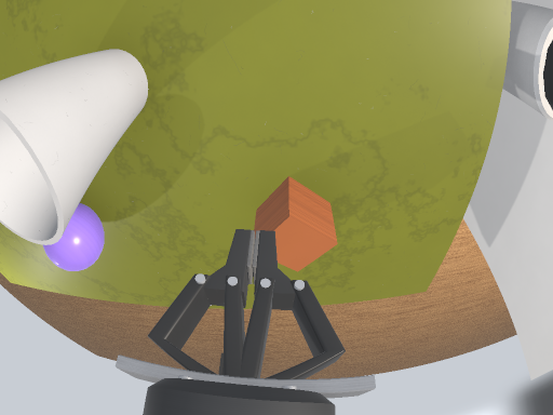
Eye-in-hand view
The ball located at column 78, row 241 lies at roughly 0.18 m from the camera.
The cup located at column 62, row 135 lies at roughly 0.07 m from the camera.
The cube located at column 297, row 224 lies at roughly 0.16 m from the camera.
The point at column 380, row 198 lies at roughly 0.20 m from the camera.
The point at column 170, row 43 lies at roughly 0.13 m from the camera.
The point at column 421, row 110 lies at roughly 0.15 m from the camera.
